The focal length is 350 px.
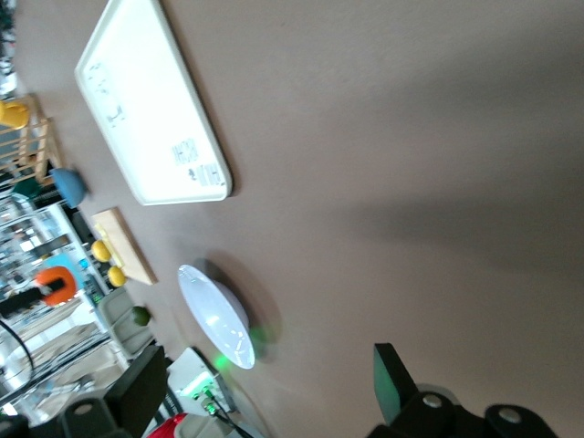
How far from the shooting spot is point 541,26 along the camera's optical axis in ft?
0.537

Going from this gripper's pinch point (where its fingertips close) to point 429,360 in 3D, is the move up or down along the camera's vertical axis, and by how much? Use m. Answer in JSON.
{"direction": "down", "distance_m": 0.072}

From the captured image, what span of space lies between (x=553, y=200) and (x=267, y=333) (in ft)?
1.543

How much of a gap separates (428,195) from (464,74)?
83 millimetres

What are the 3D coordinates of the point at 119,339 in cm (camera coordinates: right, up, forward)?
(-99.1, -67.6, 198.3)

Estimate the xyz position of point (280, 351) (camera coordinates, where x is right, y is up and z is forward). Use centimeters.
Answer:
(-2.2, -21.5, 57.7)

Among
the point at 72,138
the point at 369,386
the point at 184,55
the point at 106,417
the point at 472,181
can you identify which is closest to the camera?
the point at 106,417

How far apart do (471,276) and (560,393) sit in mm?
100

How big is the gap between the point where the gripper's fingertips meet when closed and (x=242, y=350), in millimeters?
502

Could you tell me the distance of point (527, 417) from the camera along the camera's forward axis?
0.307 ft

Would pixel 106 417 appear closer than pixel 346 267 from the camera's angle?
Yes

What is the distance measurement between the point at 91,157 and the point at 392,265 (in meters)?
0.854

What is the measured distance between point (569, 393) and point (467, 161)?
0.176 meters

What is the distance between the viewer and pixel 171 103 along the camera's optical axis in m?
0.445

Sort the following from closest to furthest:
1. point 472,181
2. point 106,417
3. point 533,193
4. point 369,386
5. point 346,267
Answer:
point 106,417
point 533,193
point 472,181
point 346,267
point 369,386

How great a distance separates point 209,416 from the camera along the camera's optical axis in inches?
38.38

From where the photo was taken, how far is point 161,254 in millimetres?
821

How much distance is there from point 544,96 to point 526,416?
154mm

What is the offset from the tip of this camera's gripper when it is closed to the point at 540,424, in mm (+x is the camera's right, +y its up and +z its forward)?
(76, 6, -71)

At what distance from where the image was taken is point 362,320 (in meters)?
0.376

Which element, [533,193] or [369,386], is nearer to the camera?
[533,193]

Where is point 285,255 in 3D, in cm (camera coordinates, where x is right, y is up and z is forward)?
(-1.1, -4.3, 42.6)

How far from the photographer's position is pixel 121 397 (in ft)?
0.369

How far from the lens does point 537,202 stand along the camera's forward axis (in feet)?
0.654

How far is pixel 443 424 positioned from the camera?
0.094 m

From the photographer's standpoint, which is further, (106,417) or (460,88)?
(460,88)

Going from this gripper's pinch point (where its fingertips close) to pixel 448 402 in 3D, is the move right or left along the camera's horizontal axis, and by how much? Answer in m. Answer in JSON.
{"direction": "right", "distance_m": 0.056}
